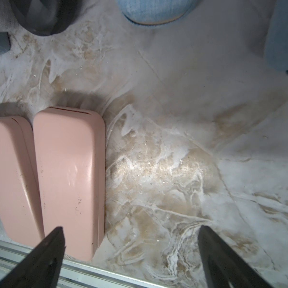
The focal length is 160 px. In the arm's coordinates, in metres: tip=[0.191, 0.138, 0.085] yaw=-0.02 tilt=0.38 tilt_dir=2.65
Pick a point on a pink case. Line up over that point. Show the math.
Pink case: at (70, 179)
Spot straight below the gripper: (159, 175)
Gap right in the image ≈ -0.081 m
Gap up in the image ≈ -0.002 m
Image right, in the arm's axes = (cos(yaw), sin(yaw)) = (cos(-0.02), sin(-0.02)) = (1.000, -0.020)
Image up, in the arm's axes = (-sin(yaw), cos(yaw)) = (0.020, 1.000)
Move = gap right * image right + gap up * image up = -0.081 * (1.000, -0.020) + (-0.002) * (0.020, 1.000) = (-0.081, 0.000) m
Goal = tip + move = (0.191, 0.138) + (-0.081, 0.000) = (0.110, 0.138) m
Distance to move = sqrt((-0.081)^2 + 0.000^2) = 0.081 m
Lined up before the move (within 0.02 m)? 0.081 >= 0.02, so no
